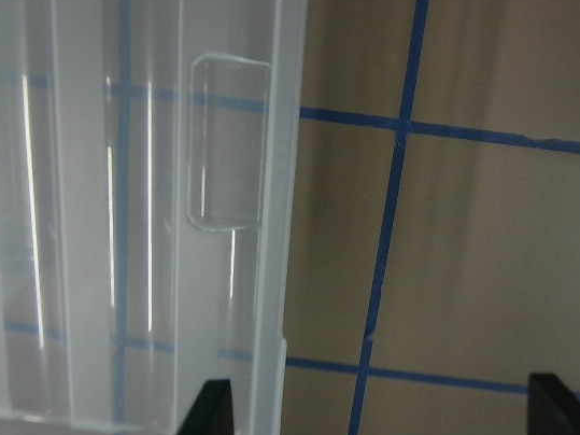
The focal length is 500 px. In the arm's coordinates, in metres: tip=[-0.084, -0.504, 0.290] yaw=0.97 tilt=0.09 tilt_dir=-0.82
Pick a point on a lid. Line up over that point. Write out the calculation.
Lid: pixel (135, 221)
Going straight down, the gripper lands at: (360, 209)
Gap right in the image ≈ -0.204 m
Gap up in the image ≈ -0.008 m
Image right, in the arm's axes = (cos(yaw), sin(yaw)) = (cos(0.97), sin(0.97)) = (0.565, 0.825)
Image up, in the arm's axes = (-sin(yaw), cos(yaw)) = (-0.825, 0.565)
Move = gap right · image right + gap up · image up = -0.204 · (0.565, 0.825) + (-0.008) · (-0.825, 0.565) = (-0.109, -0.173) m
Goal = tip + move = (-0.084, -0.504) + (-0.109, -0.173) = (-0.193, -0.677) m
Length of the move = √((-0.109)² + (-0.173)²) = 0.204 m
Lined up already (within 0.02 m)? 0.204 ≥ 0.02, so no
